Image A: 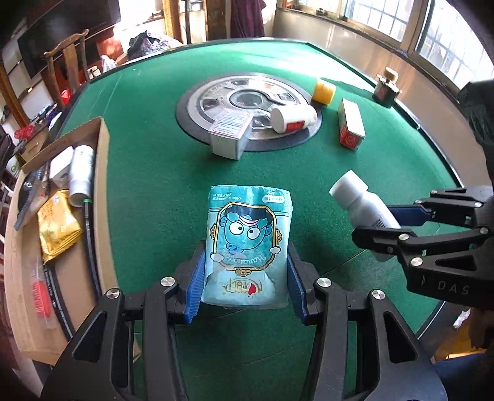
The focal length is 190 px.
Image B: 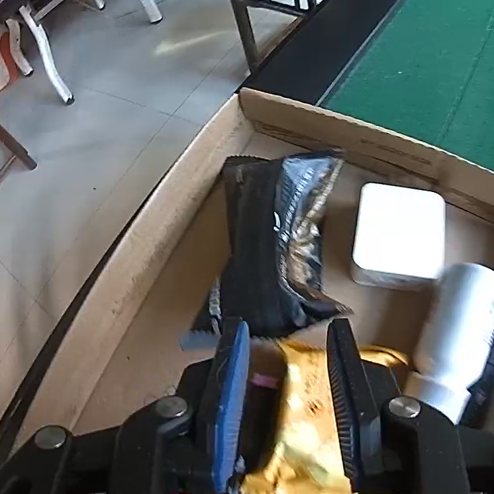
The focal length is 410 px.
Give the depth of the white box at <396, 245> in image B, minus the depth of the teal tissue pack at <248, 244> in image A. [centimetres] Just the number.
9.1
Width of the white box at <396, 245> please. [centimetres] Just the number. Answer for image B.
4.7
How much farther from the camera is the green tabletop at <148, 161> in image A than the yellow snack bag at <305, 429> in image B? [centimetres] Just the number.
5.1
